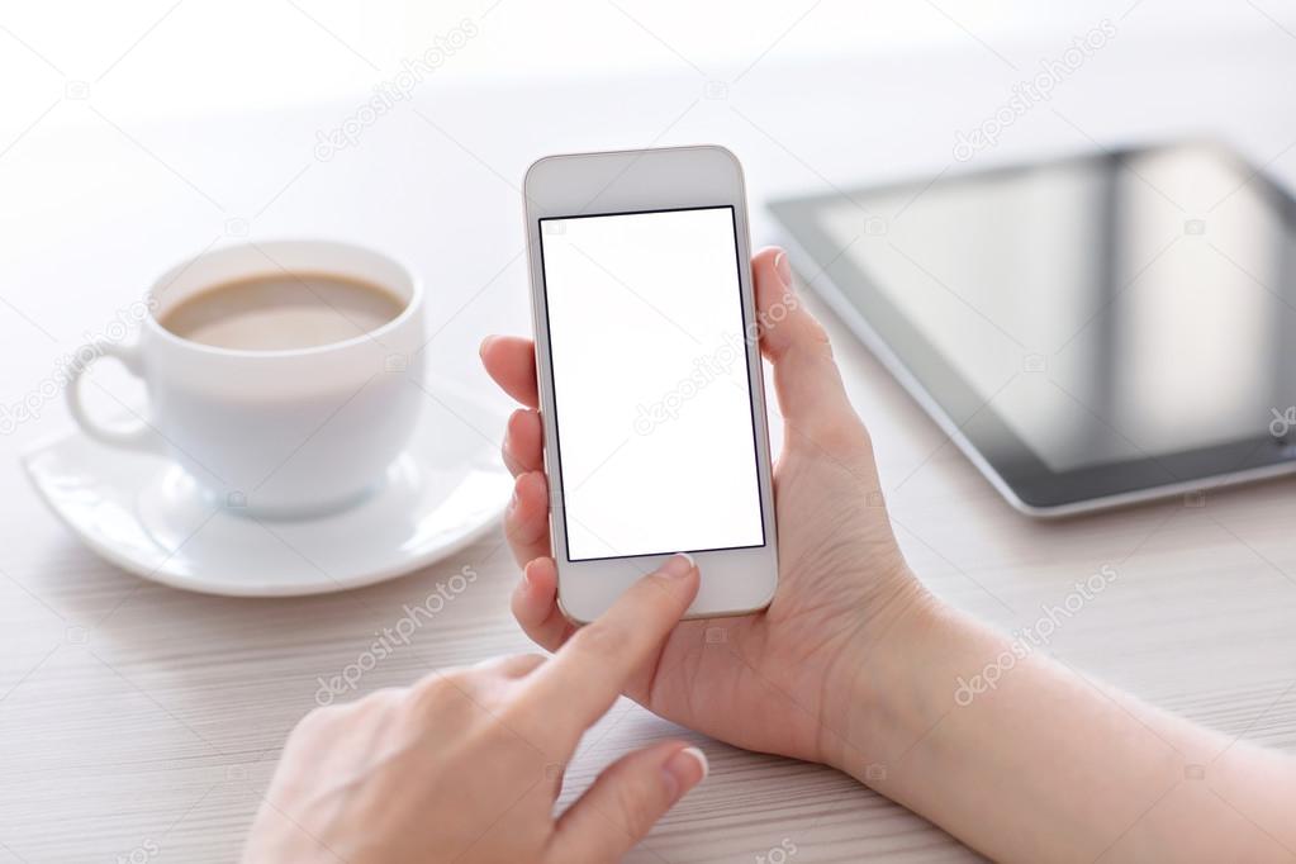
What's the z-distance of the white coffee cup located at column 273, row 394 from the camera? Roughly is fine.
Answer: about 61 cm
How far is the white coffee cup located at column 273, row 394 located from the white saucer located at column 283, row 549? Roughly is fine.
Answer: about 5 cm
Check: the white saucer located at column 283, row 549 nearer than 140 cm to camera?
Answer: yes
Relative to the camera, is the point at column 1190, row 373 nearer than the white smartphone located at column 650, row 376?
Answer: no
